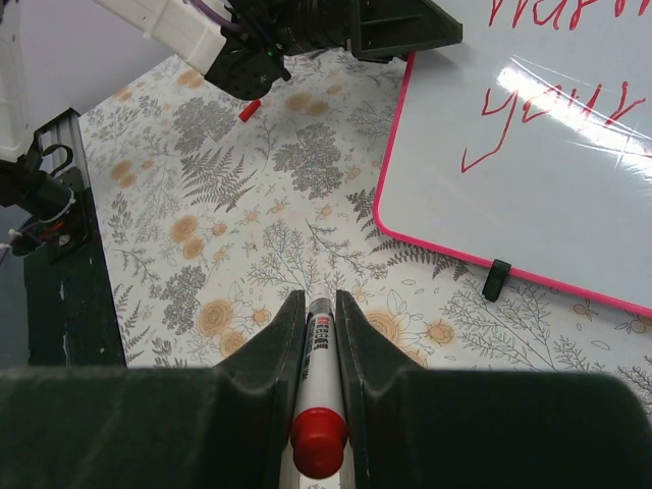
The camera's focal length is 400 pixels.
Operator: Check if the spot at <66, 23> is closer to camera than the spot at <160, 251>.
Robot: Nope.
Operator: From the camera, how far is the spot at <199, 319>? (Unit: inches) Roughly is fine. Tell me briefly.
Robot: That's 17 inches.
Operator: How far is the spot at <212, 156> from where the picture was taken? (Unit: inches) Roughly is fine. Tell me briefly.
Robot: The spot at <212, 156> sits about 22 inches away.
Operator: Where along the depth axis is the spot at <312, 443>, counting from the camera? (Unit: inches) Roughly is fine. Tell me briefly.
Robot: Looks like 3 inches.
